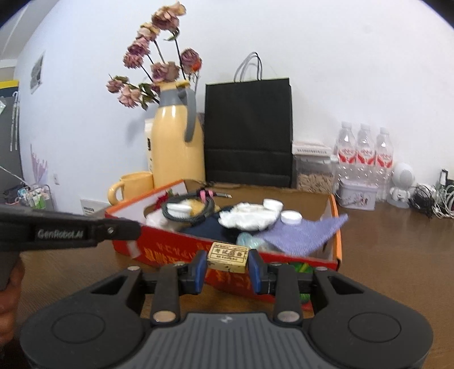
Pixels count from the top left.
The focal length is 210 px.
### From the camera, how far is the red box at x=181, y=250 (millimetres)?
239 mm.

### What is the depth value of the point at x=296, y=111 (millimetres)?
584 mm.

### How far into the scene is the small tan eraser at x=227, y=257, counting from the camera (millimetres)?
147 mm.

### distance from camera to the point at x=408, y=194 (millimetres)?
479 mm.

